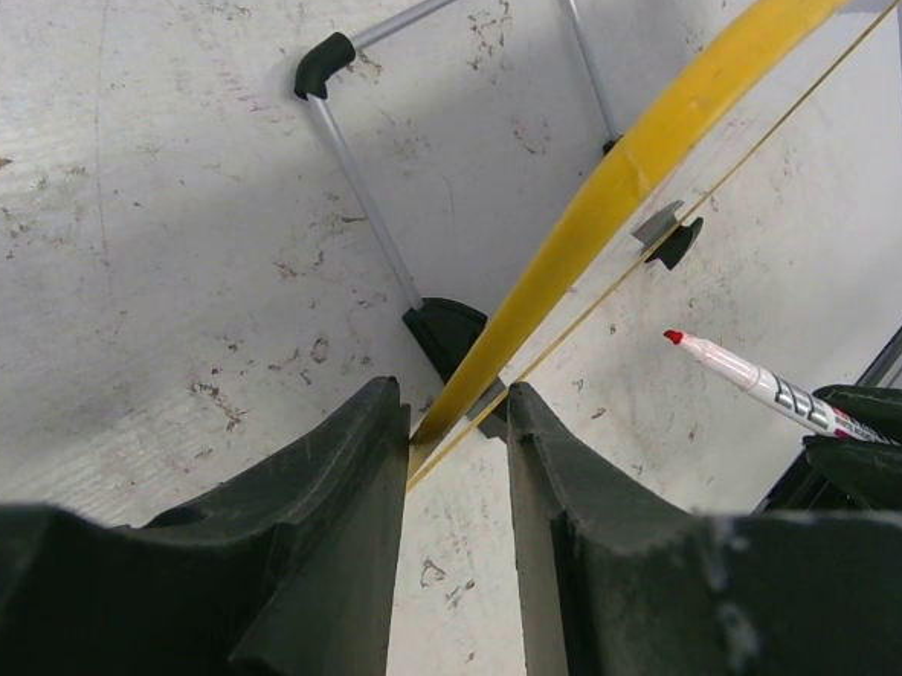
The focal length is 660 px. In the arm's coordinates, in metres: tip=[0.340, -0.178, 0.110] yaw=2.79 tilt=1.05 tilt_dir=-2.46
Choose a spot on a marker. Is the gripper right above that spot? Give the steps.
Marker: pixel (751, 377)
Spot straight below the gripper: (264, 355)
Gap right in the image ≈ 0.102 m
Gap up in the image ≈ -0.003 m
Image right, in the arm's axes = (cos(yaw), sin(yaw)) = (cos(2.79), sin(2.79)) = (-0.939, 0.344)
Image up, in the arm's axes = (-sin(yaw), cos(yaw)) = (-0.344, -0.939)
Move = gap right × image right + gap up × image up = 0.102 × (-0.939, 0.344) + (-0.003) × (-0.344, -0.939) = (-0.095, 0.038) m
Goal = tip + move = (0.340, -0.178) + (-0.095, 0.038) = (0.245, -0.140) m
Length of the move = √((-0.095)² + 0.038²) = 0.102 m
Lined up (within 0.02 m)? 0.102 ≥ 0.02, so no
